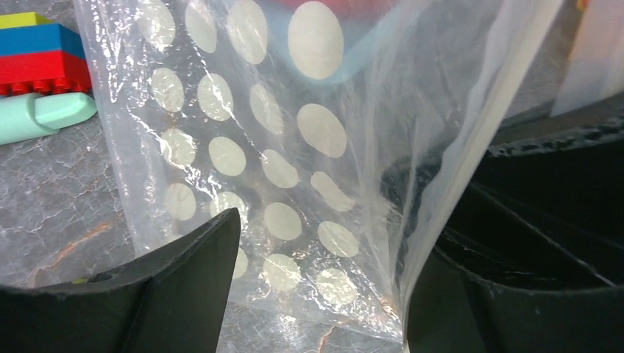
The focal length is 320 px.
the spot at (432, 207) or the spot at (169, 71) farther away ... the spot at (169, 71)
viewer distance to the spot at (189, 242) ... 10.4 centimeters
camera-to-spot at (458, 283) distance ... 7.7 centimeters
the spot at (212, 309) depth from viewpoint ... 11.1 centimeters
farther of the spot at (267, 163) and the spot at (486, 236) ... the spot at (267, 163)
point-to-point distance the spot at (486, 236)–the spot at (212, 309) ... 9.3 centimeters
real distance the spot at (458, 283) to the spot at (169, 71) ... 24.5 centimeters
